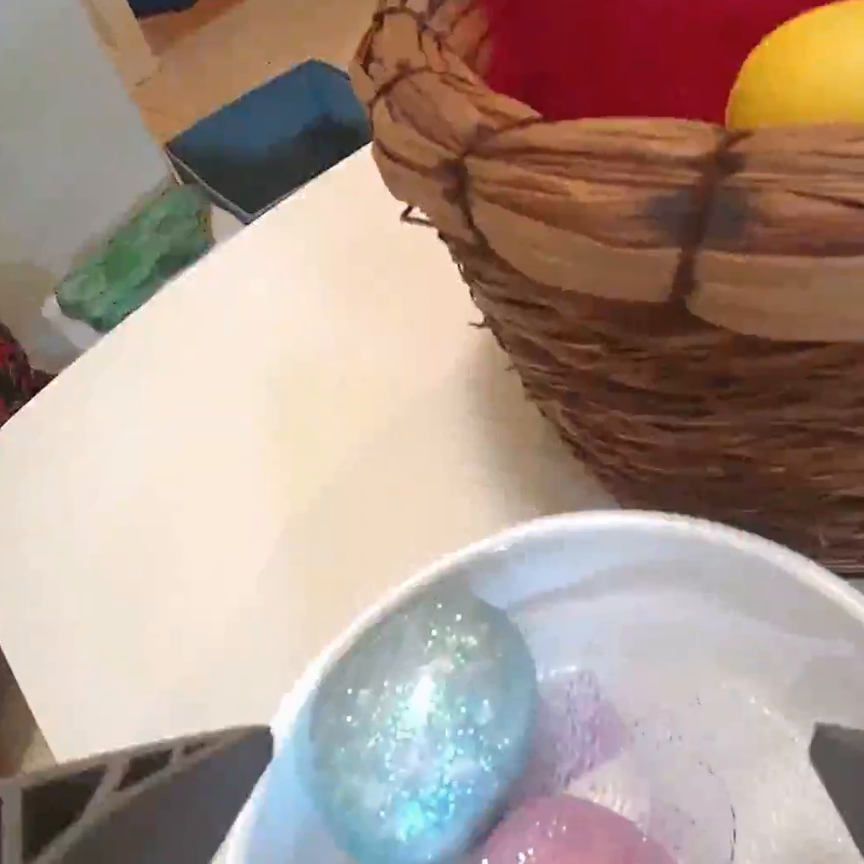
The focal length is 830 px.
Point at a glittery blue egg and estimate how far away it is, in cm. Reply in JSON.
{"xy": [414, 749], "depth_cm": 14.6}
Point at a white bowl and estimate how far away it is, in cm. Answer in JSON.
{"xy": [716, 637], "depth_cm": 17.9}
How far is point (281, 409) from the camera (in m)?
0.287
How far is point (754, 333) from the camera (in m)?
0.129
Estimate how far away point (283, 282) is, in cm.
32.8
